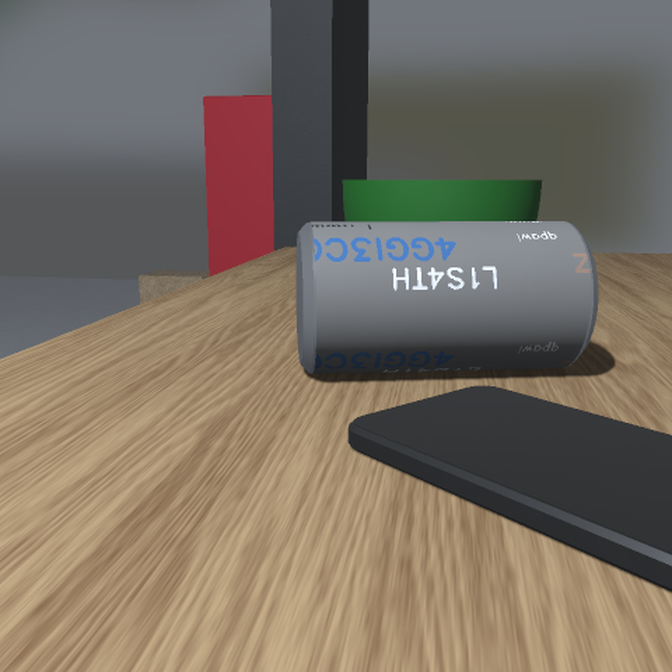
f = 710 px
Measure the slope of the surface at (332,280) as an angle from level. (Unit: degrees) 68
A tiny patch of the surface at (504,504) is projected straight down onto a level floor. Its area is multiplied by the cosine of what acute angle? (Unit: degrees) 90
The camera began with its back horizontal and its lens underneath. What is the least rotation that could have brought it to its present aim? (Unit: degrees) 78
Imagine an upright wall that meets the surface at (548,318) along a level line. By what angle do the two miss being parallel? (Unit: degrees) 7
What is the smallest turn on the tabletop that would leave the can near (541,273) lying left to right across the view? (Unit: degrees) 6
